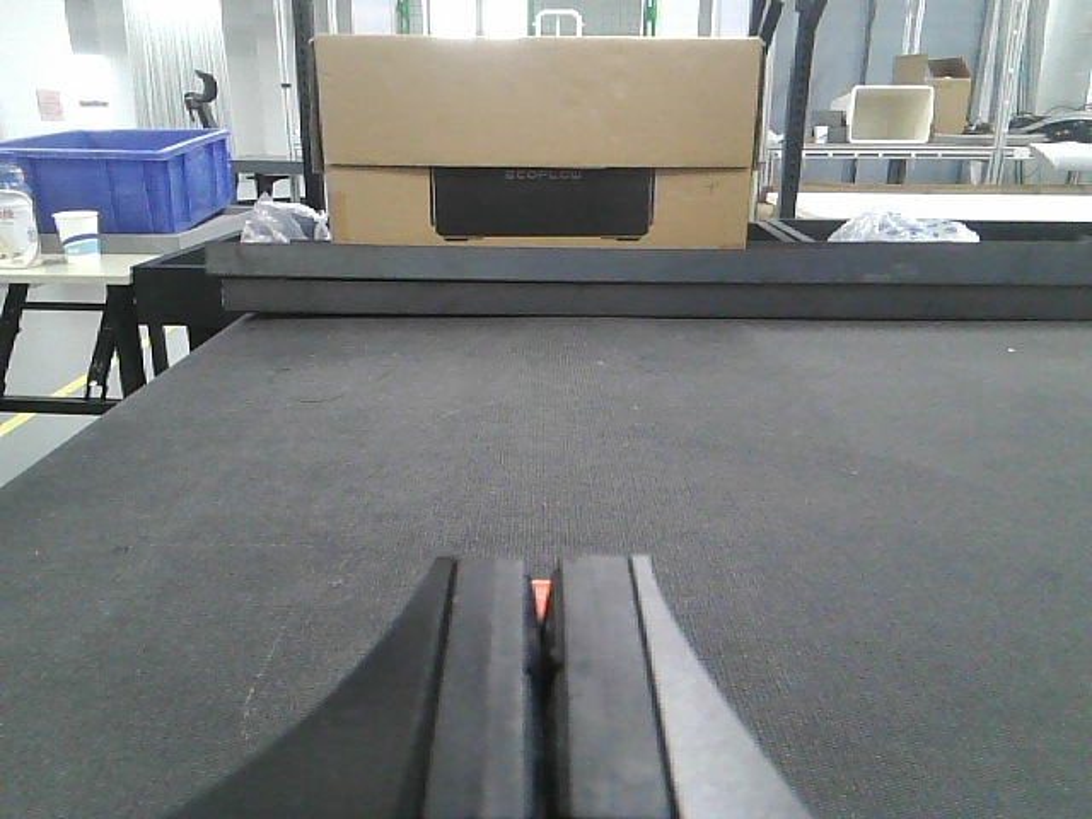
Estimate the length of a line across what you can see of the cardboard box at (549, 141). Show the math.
True size ≈ 45.6 cm
Edges: (322, 140), (752, 142)
Size in pixels = sqrt((752 - 322)^2 + (142 - 140)^2) = 430 px
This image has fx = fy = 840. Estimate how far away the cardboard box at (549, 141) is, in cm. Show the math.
Depth = focal length * true size / size in pixels = 840 * 45.6 / 430 = 89.1 cm
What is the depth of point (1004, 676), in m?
0.36
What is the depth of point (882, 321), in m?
0.92
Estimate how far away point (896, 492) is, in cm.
52.7
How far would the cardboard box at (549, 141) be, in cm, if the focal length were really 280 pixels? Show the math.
Depth = focal length * true size / size in pixels = 280 * 45.6 / 430 = 29.7 cm
